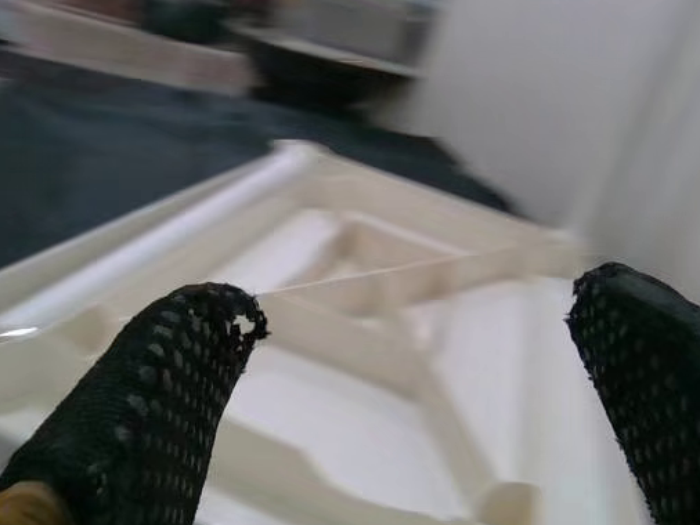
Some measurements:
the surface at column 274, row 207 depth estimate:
474mm
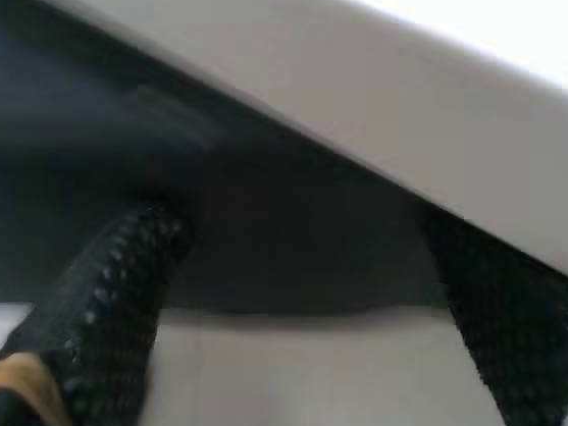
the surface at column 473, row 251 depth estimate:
78mm
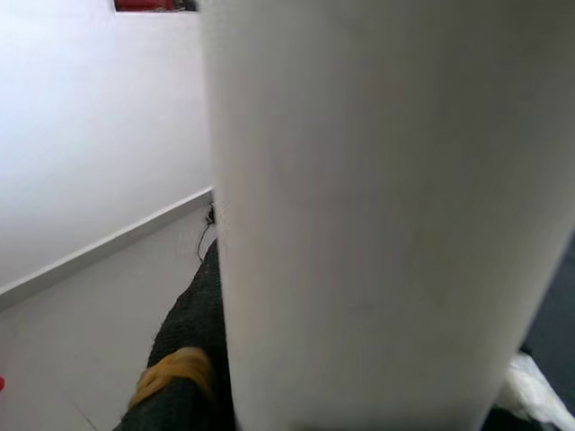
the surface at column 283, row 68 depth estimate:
50mm
